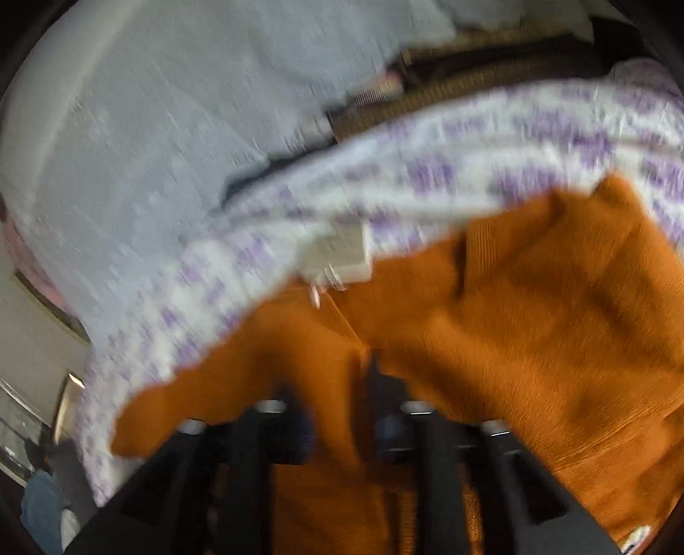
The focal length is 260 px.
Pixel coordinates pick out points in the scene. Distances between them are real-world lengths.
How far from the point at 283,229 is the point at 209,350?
0.158m

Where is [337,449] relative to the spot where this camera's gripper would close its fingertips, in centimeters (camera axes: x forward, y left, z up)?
(-2.2, 0.4, -3.8)

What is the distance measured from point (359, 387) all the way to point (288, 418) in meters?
0.052

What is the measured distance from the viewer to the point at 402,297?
0.155m

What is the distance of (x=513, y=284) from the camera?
113 millimetres

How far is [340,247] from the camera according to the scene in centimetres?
20.3

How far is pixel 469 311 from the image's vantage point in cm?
11.9

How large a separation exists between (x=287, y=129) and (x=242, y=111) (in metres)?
0.102

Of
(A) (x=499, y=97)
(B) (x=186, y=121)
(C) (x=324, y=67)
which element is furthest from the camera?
(B) (x=186, y=121)

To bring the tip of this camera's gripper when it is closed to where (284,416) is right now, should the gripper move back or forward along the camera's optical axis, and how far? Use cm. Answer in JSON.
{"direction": "back", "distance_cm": 4.5}

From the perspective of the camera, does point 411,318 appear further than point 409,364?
Yes

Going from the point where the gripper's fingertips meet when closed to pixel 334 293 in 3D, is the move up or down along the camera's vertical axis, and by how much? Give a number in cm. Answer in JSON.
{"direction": "up", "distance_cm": 3.4}

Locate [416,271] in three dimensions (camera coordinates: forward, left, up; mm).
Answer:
(159, -45, 11)

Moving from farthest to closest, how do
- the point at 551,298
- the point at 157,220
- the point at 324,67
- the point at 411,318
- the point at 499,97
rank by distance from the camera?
the point at 157,220, the point at 324,67, the point at 499,97, the point at 411,318, the point at 551,298

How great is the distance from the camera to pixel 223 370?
208 mm

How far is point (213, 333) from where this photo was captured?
0.880ft

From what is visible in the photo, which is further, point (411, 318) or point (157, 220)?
point (157, 220)

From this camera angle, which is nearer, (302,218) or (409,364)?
(409,364)

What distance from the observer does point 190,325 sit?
1.002ft

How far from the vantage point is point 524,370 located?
89 millimetres

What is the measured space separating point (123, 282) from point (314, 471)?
2.880ft

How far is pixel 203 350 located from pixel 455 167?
31.0 cm

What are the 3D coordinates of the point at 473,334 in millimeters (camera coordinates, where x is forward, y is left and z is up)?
(112, -61, -21)

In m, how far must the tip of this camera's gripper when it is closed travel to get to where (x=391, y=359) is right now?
0.023

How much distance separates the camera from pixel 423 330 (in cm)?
12.7

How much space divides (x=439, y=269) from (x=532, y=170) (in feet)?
0.361

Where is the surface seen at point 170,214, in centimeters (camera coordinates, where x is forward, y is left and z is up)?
(53.4, 43.5, 18.9)
